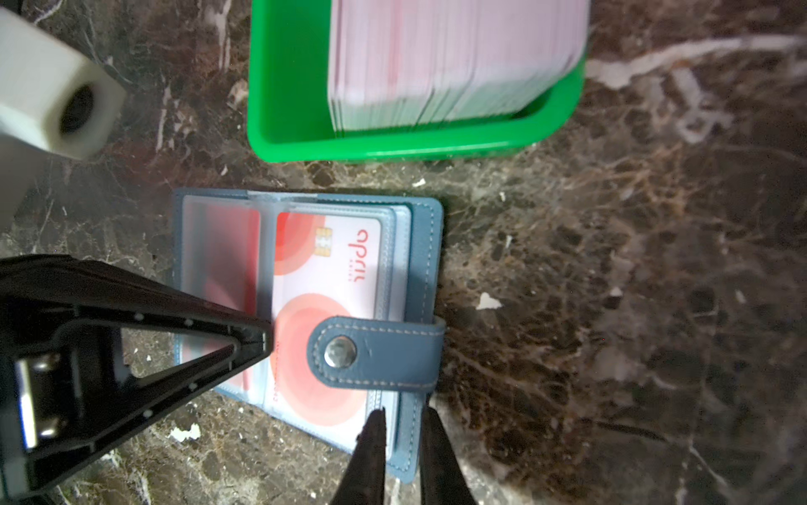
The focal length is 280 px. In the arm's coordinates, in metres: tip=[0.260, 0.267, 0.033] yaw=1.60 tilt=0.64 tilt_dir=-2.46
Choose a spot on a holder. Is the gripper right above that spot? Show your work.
Holder: pixel (423, 262)
Spot straight below the gripper: (410, 411)
Offset right in the picture ≈ 0.004 m
Offset up in the picture ≈ 0.050 m
Picture right, in the arm's axes = (cos(yaw), sin(yaw)) = (cos(1.60), sin(1.60)) = (-0.029, 1.000)
Picture up, in the arm's axes = (-sin(yaw), cos(yaw)) = (-1.000, -0.029)
Move = offset right × picture right + offset up × picture up = 0.004 × (-0.029, 1.000) + 0.050 × (-1.000, -0.029) = (-0.050, 0.003) m
New position = tip + move = (0.260, 0.267) + (-0.050, 0.003) = (0.210, 0.270) m
Distance to move = √((-0.050)² + 0.003²) = 0.050 m
Lined up (within 0.02 m)? 0.050 ≥ 0.02, so no
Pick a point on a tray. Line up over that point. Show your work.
Tray: pixel (284, 87)
Spot straight below the gripper: (410, 411)
Offset right in the picture ≈ -0.036 m
Offset up in the picture ≈ 0.105 m
Picture right, in the arm's axes = (cos(yaw), sin(yaw)) = (cos(1.60), sin(1.60)) = (-0.029, 1.000)
Picture up, in the arm's axes = (-sin(yaw), cos(yaw)) = (-1.000, -0.029)
Move = offset right × picture right + offset up × picture up = -0.036 × (-0.029, 1.000) + 0.105 × (-1.000, -0.029) = (-0.104, -0.039) m
New position = tip + move = (0.260, 0.267) + (-0.104, -0.039) = (0.156, 0.228) m
Distance to move = √((-0.104)² + (-0.039)²) = 0.111 m
Lined up before moving (within 0.02 m)? 0.111 ≥ 0.02, so no
